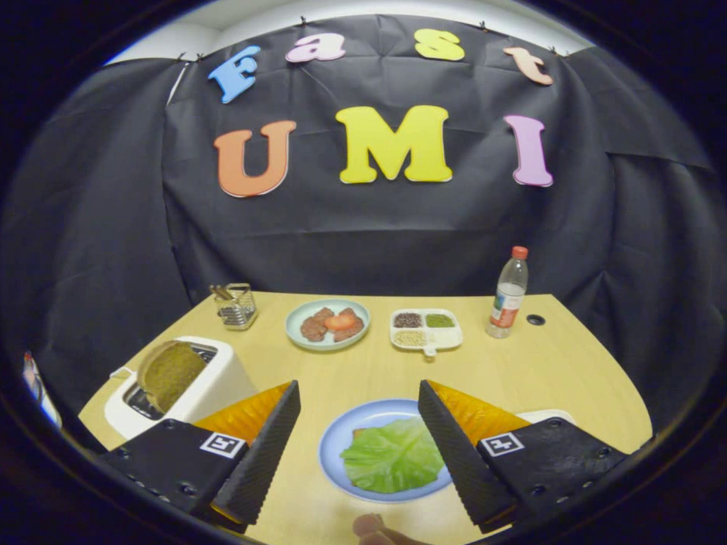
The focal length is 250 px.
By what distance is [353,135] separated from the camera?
690 mm

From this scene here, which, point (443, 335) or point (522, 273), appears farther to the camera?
point (443, 335)

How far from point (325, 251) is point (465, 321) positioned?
1.673ft

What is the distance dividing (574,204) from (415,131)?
66.6 cm

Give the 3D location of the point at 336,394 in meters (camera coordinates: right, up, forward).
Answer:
(-0.048, -0.237, 0.373)

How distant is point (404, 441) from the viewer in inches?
9.96

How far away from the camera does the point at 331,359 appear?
471 millimetres

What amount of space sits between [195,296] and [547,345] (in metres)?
1.238

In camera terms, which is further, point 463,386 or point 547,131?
point 547,131

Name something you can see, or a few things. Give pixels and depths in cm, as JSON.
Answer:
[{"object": "utensil holder", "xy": [235, 306], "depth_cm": 53.2}, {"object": "leafy greens", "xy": [392, 455], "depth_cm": 22.8}, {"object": "divided tray", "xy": [426, 330], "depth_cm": 53.7}, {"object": "blue plate", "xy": [338, 441], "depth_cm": 26.7}, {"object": "white toaster", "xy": [218, 386], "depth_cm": 20.9}, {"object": "worktop", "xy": [547, 371], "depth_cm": 36.0}]

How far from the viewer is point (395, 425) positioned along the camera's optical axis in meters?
0.286

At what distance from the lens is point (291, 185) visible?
29.74 inches

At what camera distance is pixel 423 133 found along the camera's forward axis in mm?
663

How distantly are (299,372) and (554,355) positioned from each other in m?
0.545

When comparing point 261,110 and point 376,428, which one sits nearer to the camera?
point 376,428

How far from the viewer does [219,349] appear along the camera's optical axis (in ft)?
0.841

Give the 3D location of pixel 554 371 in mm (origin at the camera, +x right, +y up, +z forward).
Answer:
(389, -232, 355)

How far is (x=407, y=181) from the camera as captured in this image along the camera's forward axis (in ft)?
2.421
